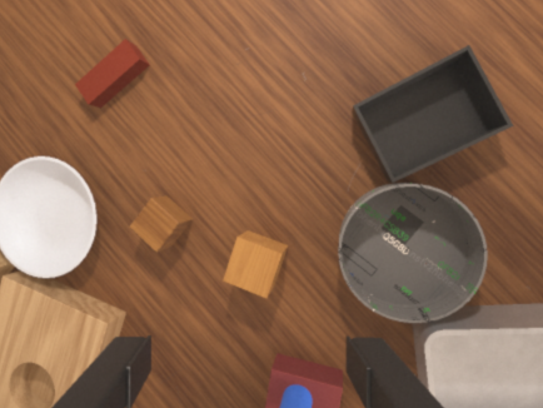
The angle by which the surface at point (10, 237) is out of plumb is 38 deg.
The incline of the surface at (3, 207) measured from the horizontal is 56 deg.
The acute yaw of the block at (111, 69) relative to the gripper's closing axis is 36 deg.
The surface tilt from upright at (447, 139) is 90 deg.
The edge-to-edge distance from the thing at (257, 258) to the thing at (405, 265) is 5 cm.
